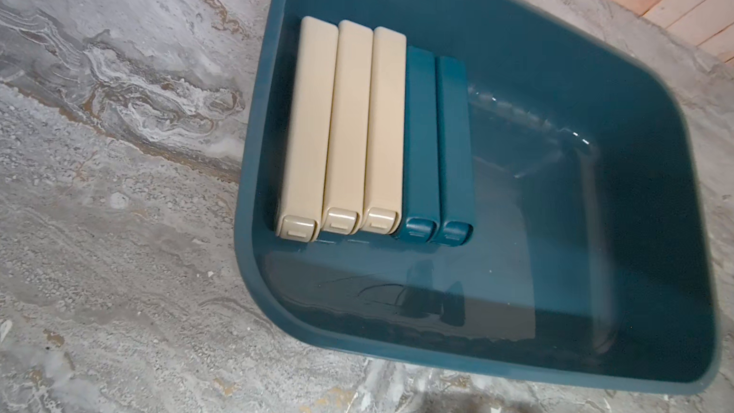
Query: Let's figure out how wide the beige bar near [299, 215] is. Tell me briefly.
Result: The span of the beige bar near [299, 215] from edge to edge is 2.6cm.
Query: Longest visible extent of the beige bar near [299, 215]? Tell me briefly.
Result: The estimated length of the beige bar near [299, 215] is 14.2cm.
